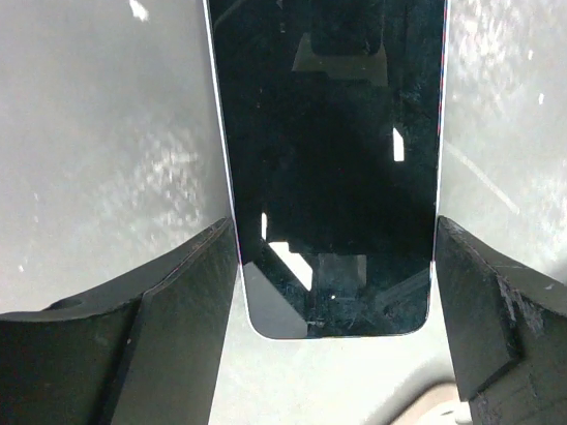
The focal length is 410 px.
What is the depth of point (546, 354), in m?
0.07
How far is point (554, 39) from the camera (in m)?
0.13
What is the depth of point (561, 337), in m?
0.06
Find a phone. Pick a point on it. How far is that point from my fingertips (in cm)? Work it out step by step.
Where the fingertips would meet: at (335, 229), depth ≈ 14.9 cm
Phone: at (326, 16), depth ≈ 11.8 cm
Forward = object depth - fingertip depth = 11.8 - 14.9 = -3.1 cm
Right of the fingertips ≈ -0.3 cm
Down from the fingertips ≈ -6.7 cm
Straight-line distance = sqrt(forward^2 + right^2 + down^2) = sqrt((-3.1)^2 + (-0.3)^2 + (-6.7)^2) = 7.4 cm
